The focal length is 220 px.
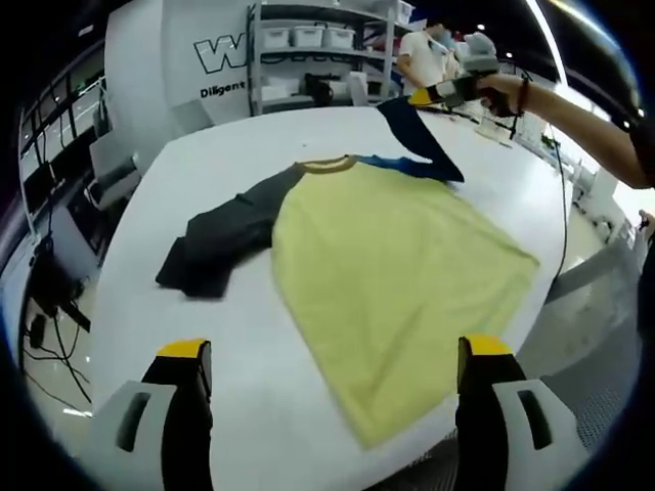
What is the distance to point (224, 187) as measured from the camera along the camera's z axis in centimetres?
36.4

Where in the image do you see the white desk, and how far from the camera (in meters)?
[205,153], 0.520 meters

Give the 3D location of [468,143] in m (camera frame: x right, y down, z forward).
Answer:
(0.578, -0.433, 0.717)

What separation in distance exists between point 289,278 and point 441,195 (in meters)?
0.308

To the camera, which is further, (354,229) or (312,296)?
(354,229)

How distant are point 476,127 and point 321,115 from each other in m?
1.241

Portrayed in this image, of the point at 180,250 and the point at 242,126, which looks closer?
the point at 180,250

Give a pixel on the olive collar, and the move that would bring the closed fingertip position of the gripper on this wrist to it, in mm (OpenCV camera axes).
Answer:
[328,164], offset (-6, -216, 296)

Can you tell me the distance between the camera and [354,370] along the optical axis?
159mm

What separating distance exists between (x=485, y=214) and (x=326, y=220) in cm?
29.8

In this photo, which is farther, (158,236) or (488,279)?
(158,236)

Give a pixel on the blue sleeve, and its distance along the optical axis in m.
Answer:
(418, 138), 0.361 m

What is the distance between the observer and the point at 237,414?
124mm

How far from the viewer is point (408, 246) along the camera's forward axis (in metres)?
0.262

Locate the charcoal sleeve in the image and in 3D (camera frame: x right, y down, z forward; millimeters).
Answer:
(220, 240), at (-140, -6, 248)

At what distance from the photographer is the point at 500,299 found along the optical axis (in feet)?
0.662

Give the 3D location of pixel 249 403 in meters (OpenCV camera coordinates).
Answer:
(-0.067, 0.128, 0.133)

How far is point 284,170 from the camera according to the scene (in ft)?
1.341

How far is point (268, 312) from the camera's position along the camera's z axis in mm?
197

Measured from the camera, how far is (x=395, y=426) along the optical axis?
12.2 centimetres

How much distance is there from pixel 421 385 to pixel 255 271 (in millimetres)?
203
